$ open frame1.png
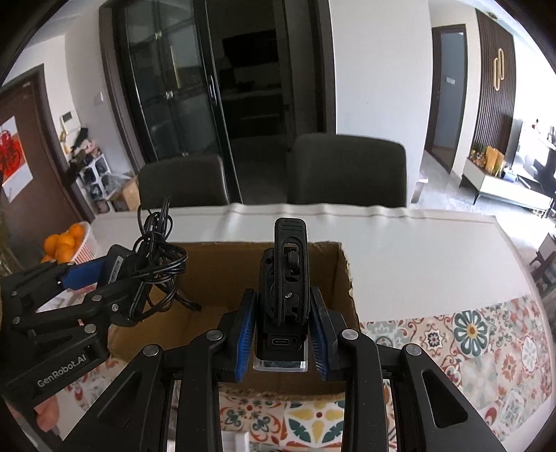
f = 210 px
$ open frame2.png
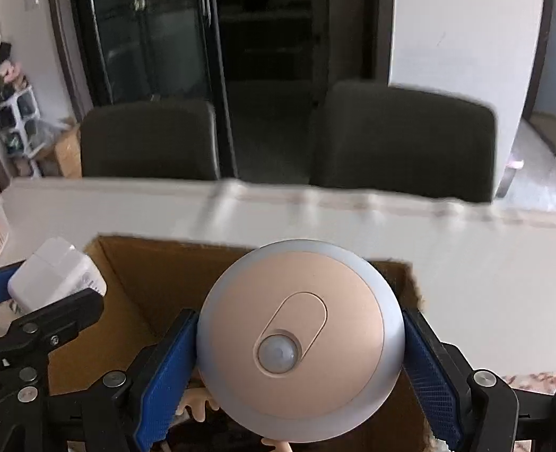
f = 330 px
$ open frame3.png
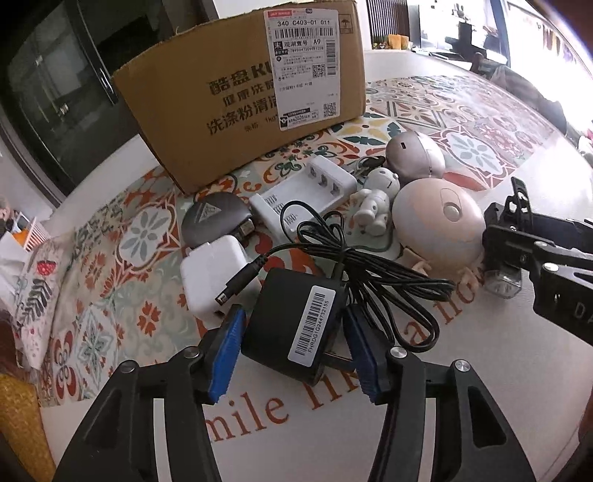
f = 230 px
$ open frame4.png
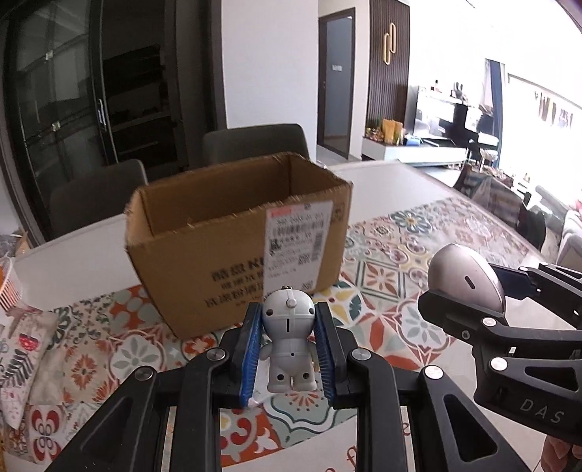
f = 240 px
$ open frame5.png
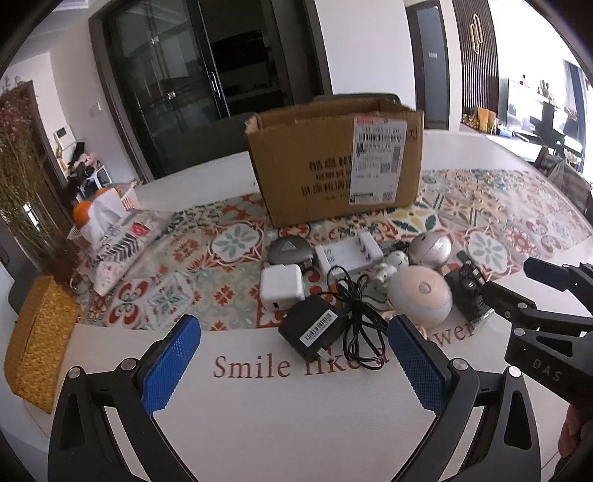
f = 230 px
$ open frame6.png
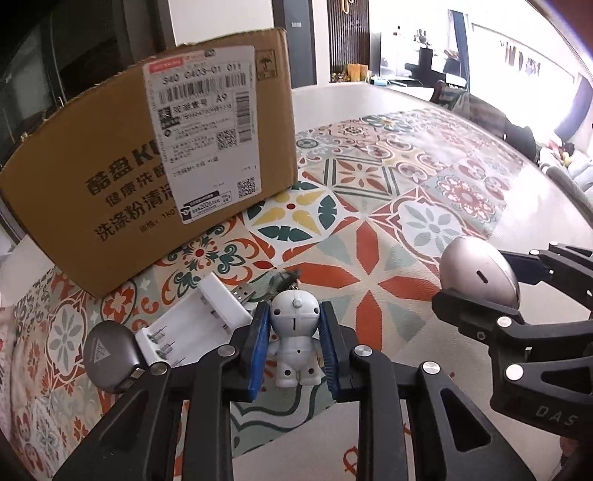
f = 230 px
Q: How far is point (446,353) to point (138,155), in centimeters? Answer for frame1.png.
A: Around 207.0 cm
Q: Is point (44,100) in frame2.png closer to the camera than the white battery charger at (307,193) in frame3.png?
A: No
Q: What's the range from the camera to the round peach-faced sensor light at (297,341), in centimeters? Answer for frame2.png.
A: Around 8.9 cm
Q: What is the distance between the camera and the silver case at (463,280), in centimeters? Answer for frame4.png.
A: Around 11.1 cm
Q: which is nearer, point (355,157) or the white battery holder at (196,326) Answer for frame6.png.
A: The white battery holder at (196,326)
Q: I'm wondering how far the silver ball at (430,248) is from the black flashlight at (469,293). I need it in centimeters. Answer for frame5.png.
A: Around 7.2 cm
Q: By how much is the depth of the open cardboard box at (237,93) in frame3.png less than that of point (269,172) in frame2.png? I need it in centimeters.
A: 175.0 cm
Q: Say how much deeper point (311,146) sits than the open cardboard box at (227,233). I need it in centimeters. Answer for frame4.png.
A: Around 141.9 cm
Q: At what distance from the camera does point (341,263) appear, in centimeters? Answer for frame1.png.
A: Around 20.9 cm
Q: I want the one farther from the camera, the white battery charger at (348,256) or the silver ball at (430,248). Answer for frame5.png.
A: The white battery charger
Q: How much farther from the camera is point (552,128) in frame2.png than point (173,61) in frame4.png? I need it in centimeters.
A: 126.8 cm
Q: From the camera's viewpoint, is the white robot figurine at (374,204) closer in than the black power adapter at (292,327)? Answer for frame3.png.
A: No
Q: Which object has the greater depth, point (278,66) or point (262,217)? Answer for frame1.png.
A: Point (278,66)
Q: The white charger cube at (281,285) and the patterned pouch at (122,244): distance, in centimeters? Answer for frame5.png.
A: Around 32.7 cm
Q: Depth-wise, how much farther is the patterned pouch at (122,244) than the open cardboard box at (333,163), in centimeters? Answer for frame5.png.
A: Around 5.9 cm
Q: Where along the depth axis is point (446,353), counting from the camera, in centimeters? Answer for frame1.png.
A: Around 23.0 cm
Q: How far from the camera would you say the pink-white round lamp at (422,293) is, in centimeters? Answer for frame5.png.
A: Around 18.7 cm
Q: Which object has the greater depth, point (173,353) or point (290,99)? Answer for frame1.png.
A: Point (290,99)
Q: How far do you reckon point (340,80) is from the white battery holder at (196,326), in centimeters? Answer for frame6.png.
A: Around 280.0 cm
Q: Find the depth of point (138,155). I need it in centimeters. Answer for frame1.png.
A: Around 140.5 cm
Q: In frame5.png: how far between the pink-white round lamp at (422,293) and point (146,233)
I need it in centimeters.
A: Around 45.8 cm
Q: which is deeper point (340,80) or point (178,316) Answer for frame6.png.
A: Point (340,80)
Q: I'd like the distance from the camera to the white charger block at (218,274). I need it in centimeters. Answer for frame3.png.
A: Around 12.9 cm
